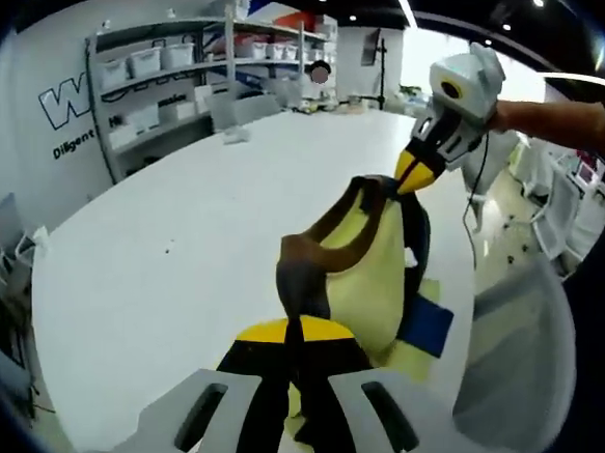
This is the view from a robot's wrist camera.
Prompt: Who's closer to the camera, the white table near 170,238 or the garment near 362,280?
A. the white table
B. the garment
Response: B. the garment

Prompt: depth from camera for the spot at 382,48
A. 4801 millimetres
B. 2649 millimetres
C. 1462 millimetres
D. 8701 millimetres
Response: C. 1462 millimetres

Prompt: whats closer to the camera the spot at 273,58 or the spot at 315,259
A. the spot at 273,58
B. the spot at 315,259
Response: B. the spot at 315,259

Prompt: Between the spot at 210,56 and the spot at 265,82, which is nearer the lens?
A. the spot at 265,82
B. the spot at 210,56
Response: B. the spot at 210,56

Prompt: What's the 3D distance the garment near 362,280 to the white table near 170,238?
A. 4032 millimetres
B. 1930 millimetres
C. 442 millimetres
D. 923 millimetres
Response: C. 442 millimetres

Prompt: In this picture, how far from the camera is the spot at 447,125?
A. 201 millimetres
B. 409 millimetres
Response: A. 201 millimetres

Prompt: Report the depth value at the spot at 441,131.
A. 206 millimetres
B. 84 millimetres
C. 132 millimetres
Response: A. 206 millimetres

